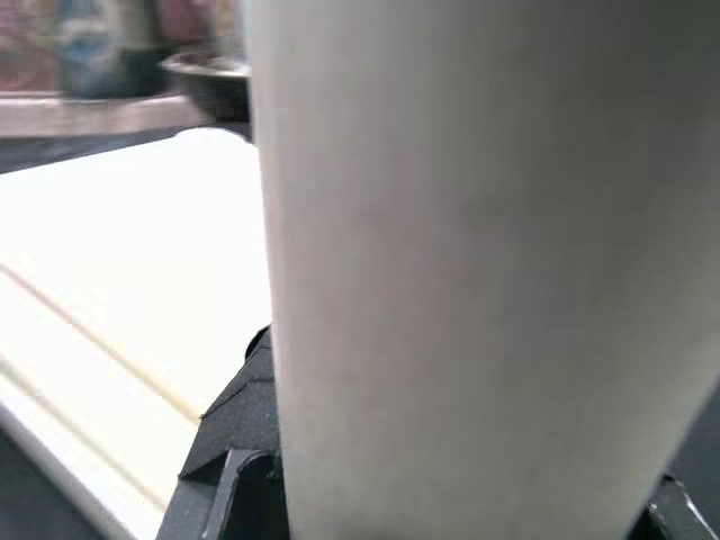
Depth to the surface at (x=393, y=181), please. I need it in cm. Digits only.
6.5
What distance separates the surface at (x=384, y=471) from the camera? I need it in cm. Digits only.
7.1
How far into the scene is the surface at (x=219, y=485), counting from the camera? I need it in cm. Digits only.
6.2
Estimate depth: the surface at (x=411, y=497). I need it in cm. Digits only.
7.1
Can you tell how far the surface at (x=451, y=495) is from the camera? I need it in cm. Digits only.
7.2
